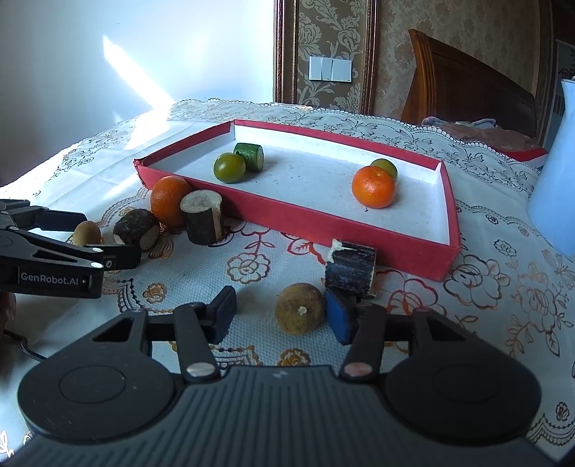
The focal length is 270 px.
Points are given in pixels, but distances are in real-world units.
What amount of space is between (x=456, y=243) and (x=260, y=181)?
0.680 ft

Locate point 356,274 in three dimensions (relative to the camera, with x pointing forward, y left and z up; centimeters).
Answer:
(14.4, -4.3, -2.6)

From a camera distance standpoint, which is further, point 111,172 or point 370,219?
point 111,172

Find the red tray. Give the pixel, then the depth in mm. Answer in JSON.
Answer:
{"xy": [288, 219], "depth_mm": 206}

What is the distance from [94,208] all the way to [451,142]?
0.636m

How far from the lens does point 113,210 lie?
0.814 ft

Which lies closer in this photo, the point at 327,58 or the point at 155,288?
the point at 155,288

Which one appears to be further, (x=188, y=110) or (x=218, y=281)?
(x=188, y=110)

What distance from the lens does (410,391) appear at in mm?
45

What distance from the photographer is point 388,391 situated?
46 millimetres

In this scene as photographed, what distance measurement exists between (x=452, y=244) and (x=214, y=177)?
254 mm

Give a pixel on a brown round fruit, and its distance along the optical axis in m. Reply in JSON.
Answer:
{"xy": [300, 313], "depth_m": 0.137}

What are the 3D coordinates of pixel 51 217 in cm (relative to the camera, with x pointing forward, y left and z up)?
(17.3, 20.3, 0.9)

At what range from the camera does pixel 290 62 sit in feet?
2.548

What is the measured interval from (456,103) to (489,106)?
1.334 ft

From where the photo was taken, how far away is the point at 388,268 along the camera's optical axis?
0.622 ft

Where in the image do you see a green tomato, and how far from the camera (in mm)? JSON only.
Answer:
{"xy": [229, 168], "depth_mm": 273}

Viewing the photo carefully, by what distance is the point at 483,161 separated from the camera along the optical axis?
408 millimetres

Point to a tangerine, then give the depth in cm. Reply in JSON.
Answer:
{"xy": [374, 187], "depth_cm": 23.3}

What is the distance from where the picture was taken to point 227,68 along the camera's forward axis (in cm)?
79.2

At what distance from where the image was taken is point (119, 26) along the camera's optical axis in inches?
22.65

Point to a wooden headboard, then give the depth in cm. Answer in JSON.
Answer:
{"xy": [467, 90], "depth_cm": 99.3}
